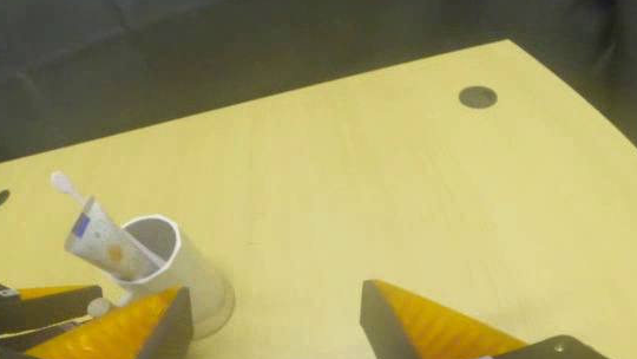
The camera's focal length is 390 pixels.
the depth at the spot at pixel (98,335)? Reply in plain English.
Roughly 10.4 cm from the viewpoint.
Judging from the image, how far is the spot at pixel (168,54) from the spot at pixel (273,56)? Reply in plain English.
Somewhere around 18.9 cm.
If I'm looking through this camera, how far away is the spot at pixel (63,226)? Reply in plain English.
46.0 cm or so.
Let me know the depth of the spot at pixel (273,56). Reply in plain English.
Depth: 59.9 cm.
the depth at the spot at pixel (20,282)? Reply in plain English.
I'd estimate 38.4 cm.
